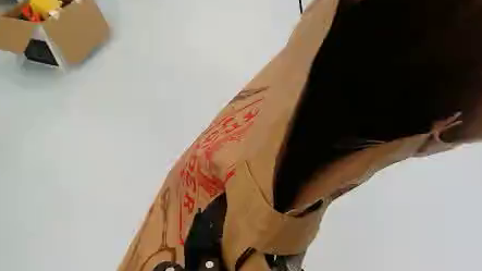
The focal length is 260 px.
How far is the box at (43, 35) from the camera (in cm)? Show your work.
Actual size: about 57.5 cm
Endpoints: (9, 51), (99, 11)
Apparent size = sqrt((99 - 9)^2 + (51 - 11)^2) = 98 px
Distance = focal length * actual size / apparent size = 260 * 57.5 / 98 = 152.6 cm
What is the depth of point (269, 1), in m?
2.234
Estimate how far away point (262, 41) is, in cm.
182.7
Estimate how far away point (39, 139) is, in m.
1.253
